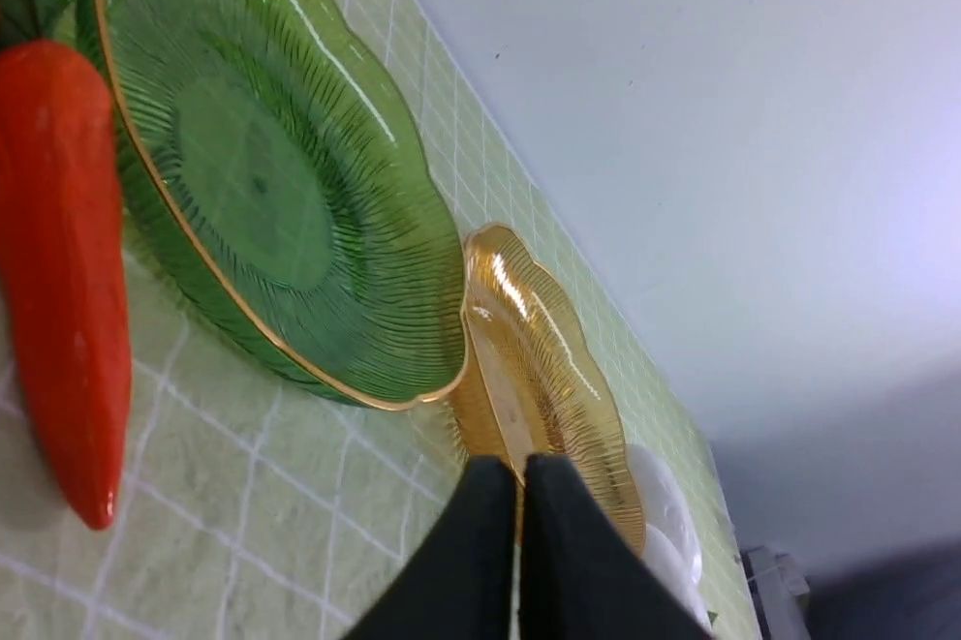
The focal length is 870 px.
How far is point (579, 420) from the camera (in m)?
0.660
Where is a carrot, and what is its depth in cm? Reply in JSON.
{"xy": [42, 162], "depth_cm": 24.9}
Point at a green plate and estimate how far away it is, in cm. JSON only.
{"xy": [288, 205], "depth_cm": 42.1}
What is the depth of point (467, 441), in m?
0.473
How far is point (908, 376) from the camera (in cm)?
112.3
